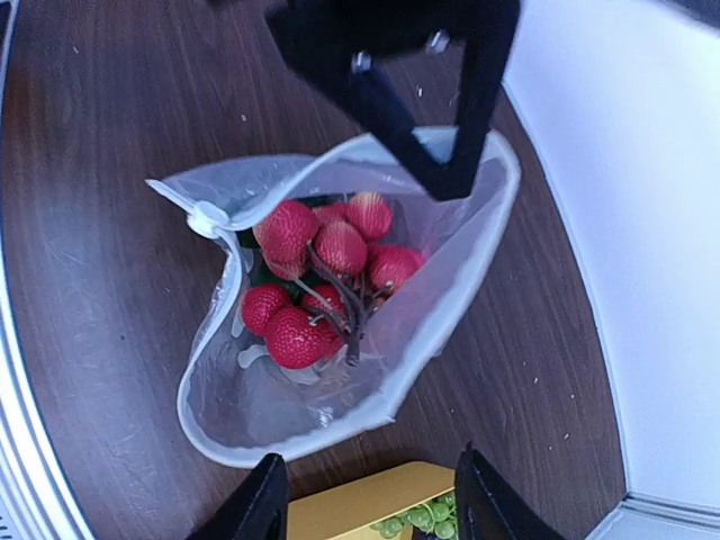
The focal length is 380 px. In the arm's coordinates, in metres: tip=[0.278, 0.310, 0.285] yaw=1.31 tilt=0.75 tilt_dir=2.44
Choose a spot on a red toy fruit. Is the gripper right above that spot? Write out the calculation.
Red toy fruit: at (263, 300)
Going straight down, the gripper lands at: (264, 395)
Gap right in the image ≈ -0.013 m
Gap up in the image ≈ 0.071 m
Image right, in the arm's axes = (cos(yaw), sin(yaw)) = (cos(1.31), sin(1.31)) = (0.258, 0.966)
Image up, in the arm's axes = (-sin(yaw), cos(yaw)) = (-0.966, 0.258)
Move = gap right · image right + gap up · image up = -0.013 · (0.258, 0.966) + 0.071 · (-0.966, 0.258) = (-0.072, 0.006) m
Target = tip + move = (0.278, 0.310) + (-0.072, 0.006) = (0.206, 0.316) m
Distance to move = √((-0.072)² + 0.006²) = 0.072 m
Lined up (within 0.02 m)? 0.072 ≥ 0.02, so no
